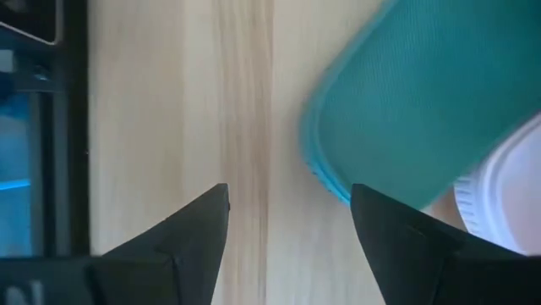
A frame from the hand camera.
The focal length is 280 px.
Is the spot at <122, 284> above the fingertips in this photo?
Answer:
No
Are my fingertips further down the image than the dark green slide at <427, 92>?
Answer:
Yes
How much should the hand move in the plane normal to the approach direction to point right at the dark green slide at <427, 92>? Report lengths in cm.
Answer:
Right by 6.8 centimeters; up by 3.5 centimeters
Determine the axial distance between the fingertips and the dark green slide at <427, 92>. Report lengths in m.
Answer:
0.045 meters
